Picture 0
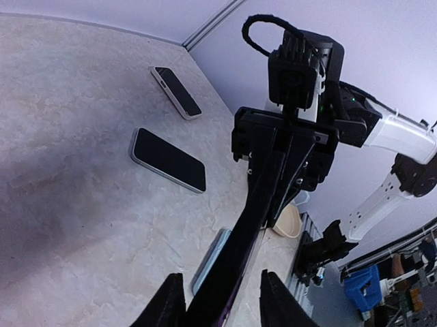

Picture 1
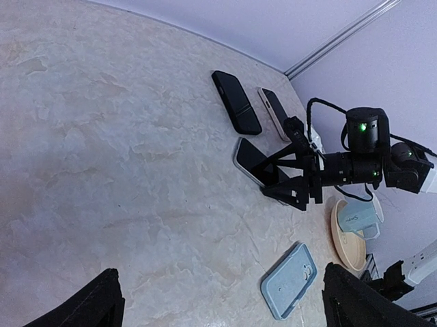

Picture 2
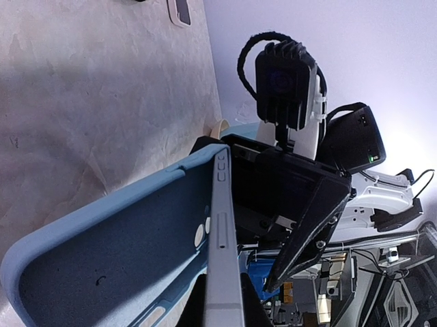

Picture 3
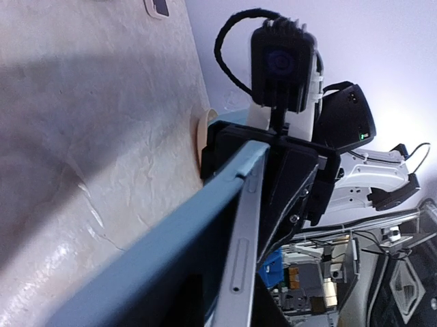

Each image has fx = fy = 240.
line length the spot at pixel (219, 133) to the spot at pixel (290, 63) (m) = 0.076
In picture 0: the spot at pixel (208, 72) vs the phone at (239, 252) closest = phone at (239, 252)
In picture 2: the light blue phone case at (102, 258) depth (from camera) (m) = 0.077
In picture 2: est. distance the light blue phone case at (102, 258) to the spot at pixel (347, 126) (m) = 0.233
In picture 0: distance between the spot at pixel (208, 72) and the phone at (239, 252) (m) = 0.819
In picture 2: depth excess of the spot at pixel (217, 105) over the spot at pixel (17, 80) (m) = 0.489
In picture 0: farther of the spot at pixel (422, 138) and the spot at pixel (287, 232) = spot at pixel (287, 232)
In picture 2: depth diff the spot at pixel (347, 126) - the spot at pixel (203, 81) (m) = -0.258
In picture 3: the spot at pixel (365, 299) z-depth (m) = 3.750
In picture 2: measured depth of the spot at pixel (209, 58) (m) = 0.543
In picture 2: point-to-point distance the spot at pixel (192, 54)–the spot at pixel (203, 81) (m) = 0.070
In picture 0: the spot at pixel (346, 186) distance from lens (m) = 0.718
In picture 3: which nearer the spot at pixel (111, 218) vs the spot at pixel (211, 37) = spot at pixel (111, 218)
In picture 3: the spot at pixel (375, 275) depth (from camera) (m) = 3.632
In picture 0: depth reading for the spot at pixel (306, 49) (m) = 0.154
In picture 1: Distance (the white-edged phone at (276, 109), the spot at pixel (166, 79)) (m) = 0.307
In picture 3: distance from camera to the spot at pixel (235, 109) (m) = 0.680
